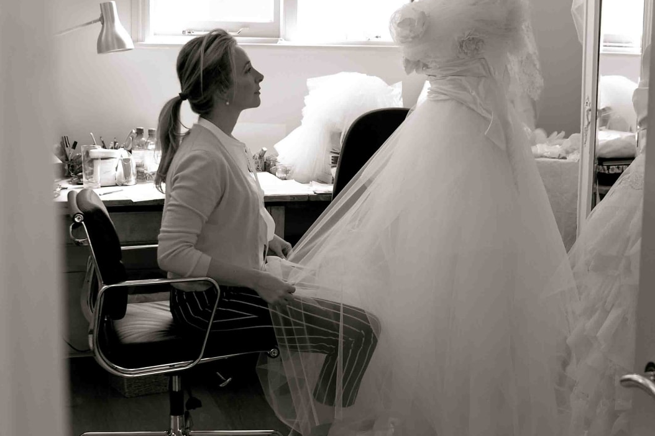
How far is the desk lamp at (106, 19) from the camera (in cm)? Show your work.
Edges: (57, 35), (117, 9)
Actual span ~ 25.1 cm
Span in pixels = sqrt((117 - 57)**2 + (35 - 9)**2) = 65 px
Focal length ~ 980 px
Distance = focal length * actual span / span in pixels = 980 * 25.1 / 65 = 378.4 cm
